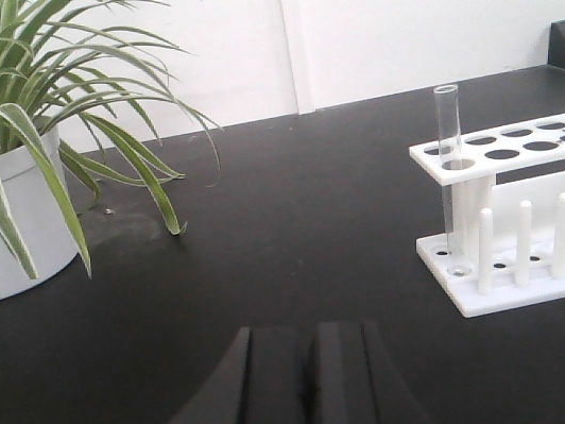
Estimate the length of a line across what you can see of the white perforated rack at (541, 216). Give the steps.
Real size ≈ 14.0 cm
Endpoints: (522, 122), (559, 297)
Apparent size = √((559 - 522)² + (297 - 122)²) = 179 px
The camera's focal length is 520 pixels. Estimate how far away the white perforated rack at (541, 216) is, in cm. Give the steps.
Distance from the camera = focal length × real size / apparent size = 520 × 14.0 / 179 = 40.7 cm
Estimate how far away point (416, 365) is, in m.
0.330
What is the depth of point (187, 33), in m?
0.820
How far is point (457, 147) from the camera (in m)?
0.366
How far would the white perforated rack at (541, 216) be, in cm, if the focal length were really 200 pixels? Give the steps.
Distance from the camera = focal length × real size / apparent size = 200 × 14.0 / 179 = 15.6 cm
